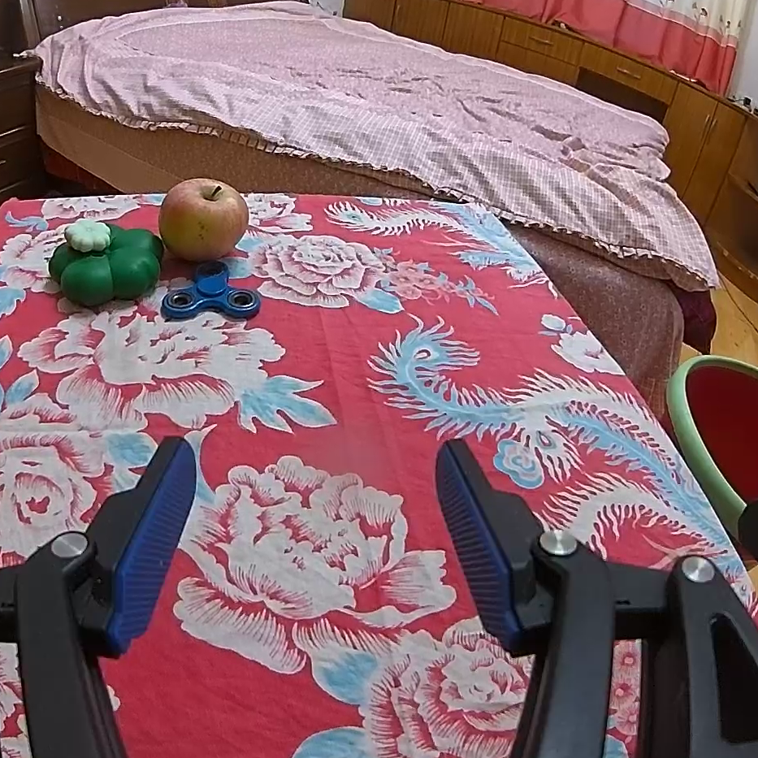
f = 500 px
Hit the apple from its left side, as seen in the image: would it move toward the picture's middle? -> Yes.
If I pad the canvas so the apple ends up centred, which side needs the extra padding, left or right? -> Left.
